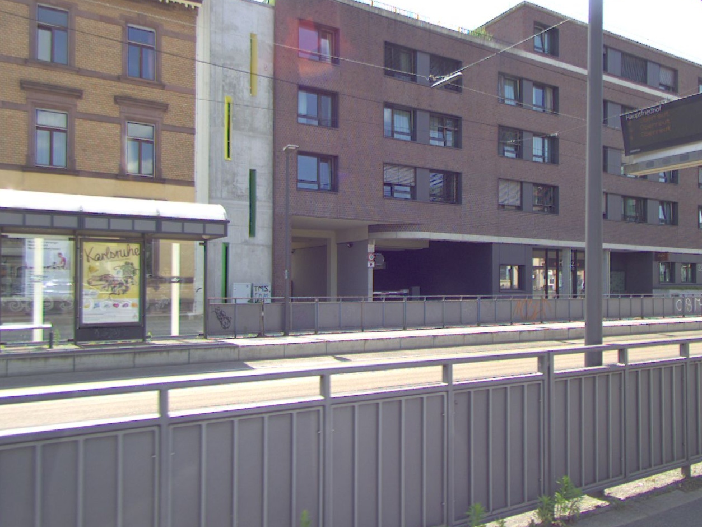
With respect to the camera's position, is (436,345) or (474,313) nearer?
(436,345)

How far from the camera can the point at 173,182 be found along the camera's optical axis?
22.6 meters

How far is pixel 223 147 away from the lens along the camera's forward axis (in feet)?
78.5

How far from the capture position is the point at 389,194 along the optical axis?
27.3m

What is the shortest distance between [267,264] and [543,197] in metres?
17.8

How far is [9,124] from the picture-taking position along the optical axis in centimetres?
2000

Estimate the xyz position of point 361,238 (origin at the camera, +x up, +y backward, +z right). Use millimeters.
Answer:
(1278, -29888, 563)

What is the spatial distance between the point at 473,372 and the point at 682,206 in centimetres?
3770

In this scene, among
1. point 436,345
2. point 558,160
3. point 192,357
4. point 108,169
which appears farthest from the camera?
point 558,160

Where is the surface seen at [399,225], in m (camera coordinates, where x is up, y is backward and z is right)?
(1.85, -28.16, 2.48)

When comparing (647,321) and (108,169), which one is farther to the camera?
(108,169)

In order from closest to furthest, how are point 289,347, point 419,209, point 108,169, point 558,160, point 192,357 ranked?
point 192,357
point 289,347
point 108,169
point 419,209
point 558,160

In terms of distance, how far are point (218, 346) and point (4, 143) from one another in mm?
14018

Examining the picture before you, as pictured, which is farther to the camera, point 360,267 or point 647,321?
point 360,267

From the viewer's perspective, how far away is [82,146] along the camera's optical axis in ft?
69.2

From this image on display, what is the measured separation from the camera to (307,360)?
11435mm

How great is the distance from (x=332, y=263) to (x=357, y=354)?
20533mm

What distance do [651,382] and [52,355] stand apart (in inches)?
378

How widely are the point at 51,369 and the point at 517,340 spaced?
10.8 metres

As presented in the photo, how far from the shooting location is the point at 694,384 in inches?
155

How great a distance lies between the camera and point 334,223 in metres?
30.4

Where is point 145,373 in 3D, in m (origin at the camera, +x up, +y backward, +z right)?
(-1.86, -9.87, -3.62)

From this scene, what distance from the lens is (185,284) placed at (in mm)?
22779
